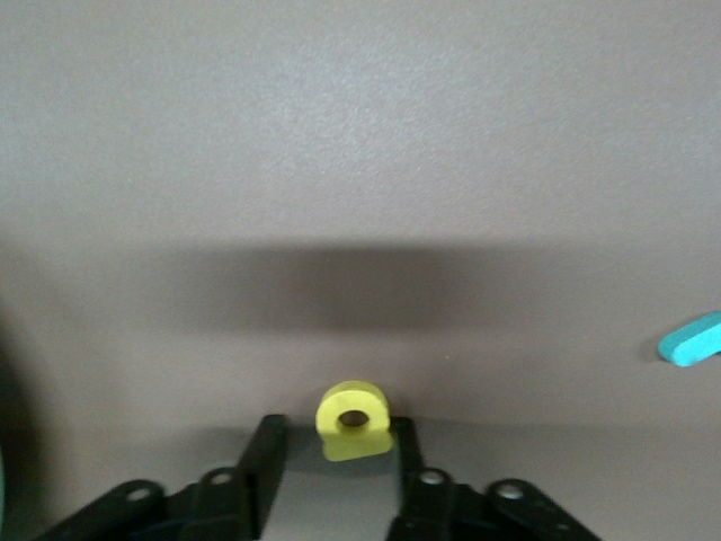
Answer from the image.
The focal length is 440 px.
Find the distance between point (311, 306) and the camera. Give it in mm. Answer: Its depth is about 148 mm.
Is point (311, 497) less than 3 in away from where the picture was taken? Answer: nope
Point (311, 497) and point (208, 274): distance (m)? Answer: Around 0.09 m, point to point.
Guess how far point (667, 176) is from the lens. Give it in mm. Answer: 139 mm or so.
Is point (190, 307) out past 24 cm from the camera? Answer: nope
